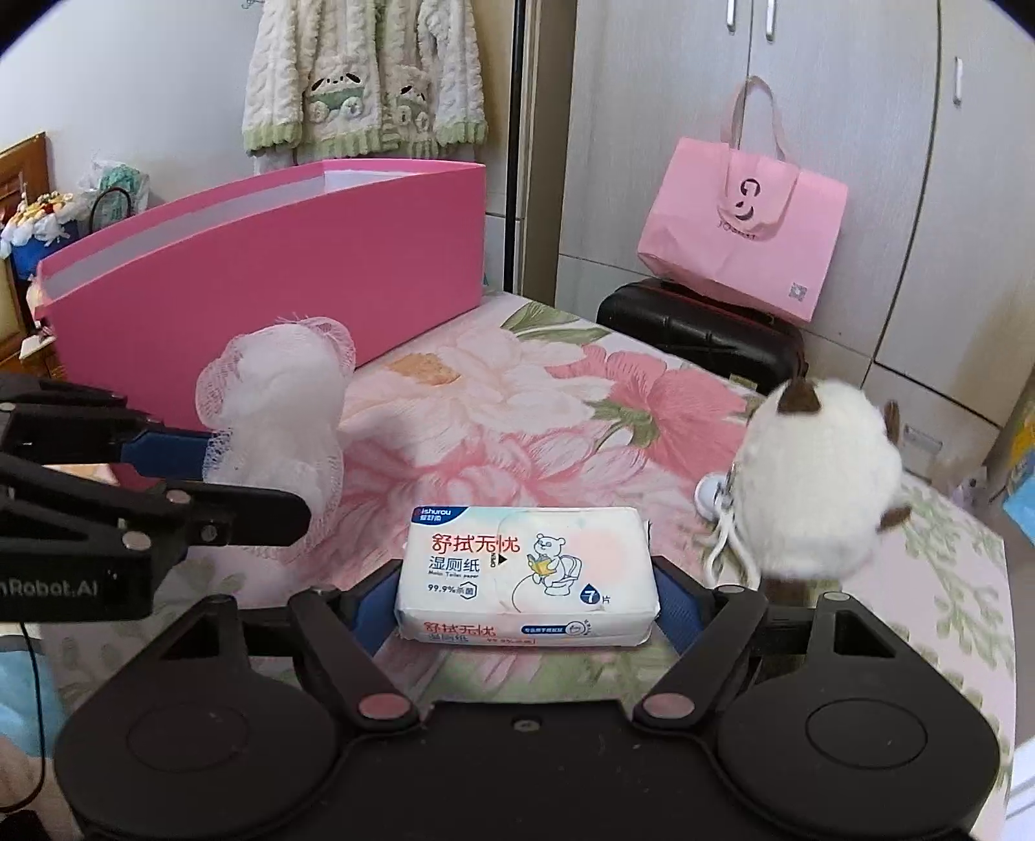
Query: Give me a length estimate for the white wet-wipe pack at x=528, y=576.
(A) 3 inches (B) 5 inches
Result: A
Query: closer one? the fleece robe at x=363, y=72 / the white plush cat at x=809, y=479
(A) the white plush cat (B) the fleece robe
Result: A
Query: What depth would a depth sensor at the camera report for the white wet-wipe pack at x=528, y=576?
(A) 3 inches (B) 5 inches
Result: B
